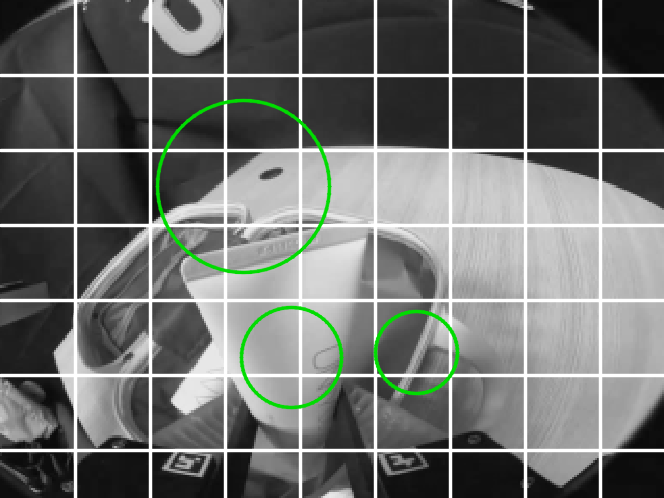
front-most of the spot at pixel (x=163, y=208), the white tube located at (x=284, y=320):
the white tube located at (x=284, y=320)
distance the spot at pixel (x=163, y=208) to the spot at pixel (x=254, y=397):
90.7cm
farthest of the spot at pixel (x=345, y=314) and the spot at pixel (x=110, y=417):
the spot at pixel (x=110, y=417)
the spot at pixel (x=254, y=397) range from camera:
9.2cm
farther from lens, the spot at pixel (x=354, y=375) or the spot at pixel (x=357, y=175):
the spot at pixel (x=357, y=175)
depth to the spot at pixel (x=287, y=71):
40.8cm
